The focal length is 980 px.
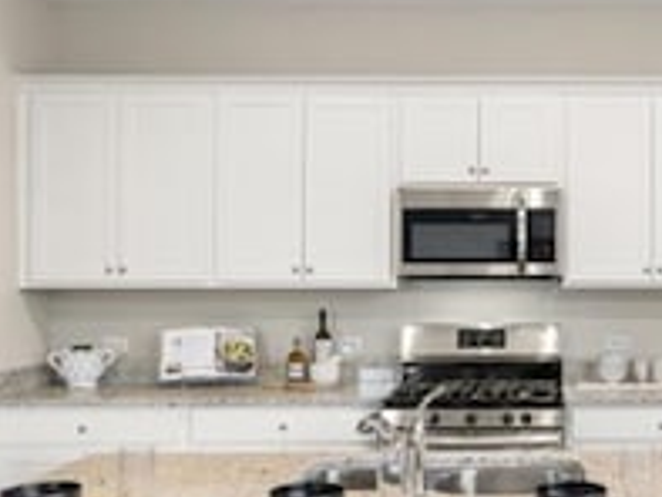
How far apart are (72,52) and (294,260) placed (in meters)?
1.56

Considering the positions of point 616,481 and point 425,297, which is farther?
point 425,297

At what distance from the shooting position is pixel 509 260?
444cm

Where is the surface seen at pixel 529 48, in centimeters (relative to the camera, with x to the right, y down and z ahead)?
(99, -99, 484)

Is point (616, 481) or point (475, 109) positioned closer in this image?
point (616, 481)

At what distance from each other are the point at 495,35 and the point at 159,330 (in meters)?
2.20

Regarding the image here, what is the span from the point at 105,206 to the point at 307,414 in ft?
4.54

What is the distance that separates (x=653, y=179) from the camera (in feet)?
14.4

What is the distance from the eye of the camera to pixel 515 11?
4.86 meters

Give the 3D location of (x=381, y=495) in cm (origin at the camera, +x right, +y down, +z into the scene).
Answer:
(12, 55, 220)

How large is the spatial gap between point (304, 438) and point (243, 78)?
5.47ft

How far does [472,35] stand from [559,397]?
1.86 meters

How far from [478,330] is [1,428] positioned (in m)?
2.10

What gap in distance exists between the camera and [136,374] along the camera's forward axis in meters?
5.18

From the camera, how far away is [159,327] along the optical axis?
5.17 metres

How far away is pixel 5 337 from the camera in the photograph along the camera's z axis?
488 cm

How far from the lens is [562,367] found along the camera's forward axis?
15.3 feet

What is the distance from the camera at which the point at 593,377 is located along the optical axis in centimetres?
463

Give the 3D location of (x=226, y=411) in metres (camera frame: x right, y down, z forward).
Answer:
(-0.41, 0.71, 4.43)

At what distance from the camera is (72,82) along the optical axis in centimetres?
499
